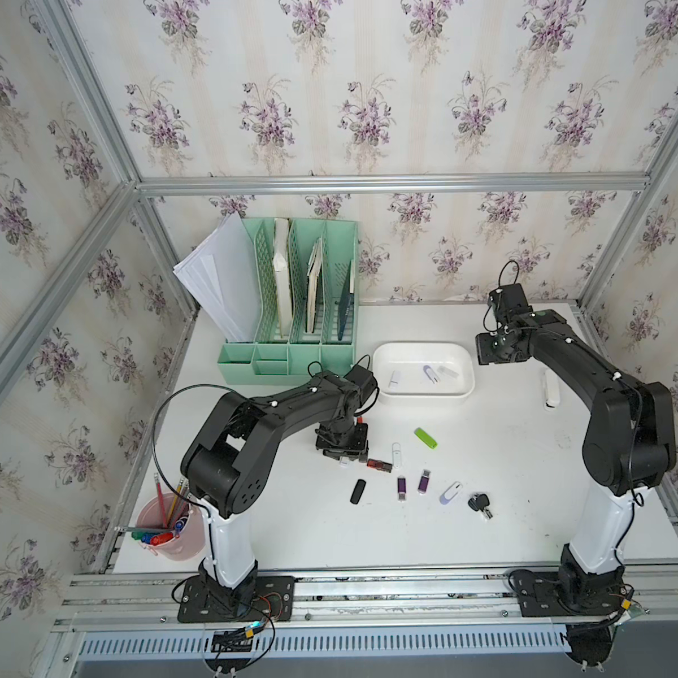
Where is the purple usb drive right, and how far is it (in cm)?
(423, 489), 88.0 cm
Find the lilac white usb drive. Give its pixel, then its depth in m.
(447, 495), 0.867 m
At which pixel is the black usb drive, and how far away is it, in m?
(358, 490), 0.874 m
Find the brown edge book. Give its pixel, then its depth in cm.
(317, 261), 102.7 cm
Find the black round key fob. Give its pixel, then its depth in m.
(479, 502), 0.832 m
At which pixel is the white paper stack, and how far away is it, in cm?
(222, 273), 97.0 cm
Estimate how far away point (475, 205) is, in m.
1.055
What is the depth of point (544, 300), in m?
1.285
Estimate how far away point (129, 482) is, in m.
0.935
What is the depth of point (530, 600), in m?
0.740
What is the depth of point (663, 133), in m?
0.908
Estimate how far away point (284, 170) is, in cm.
97.0
